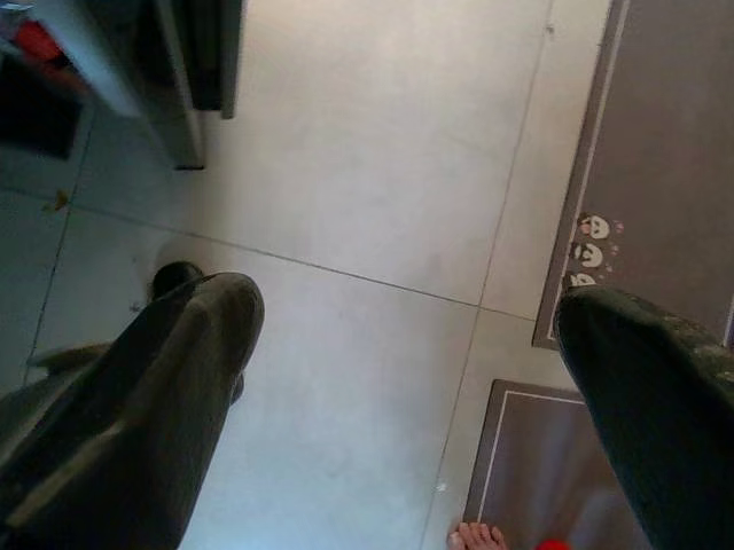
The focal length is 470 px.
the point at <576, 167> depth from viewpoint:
71 centimetres
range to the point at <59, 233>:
57 centimetres
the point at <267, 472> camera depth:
64 centimetres
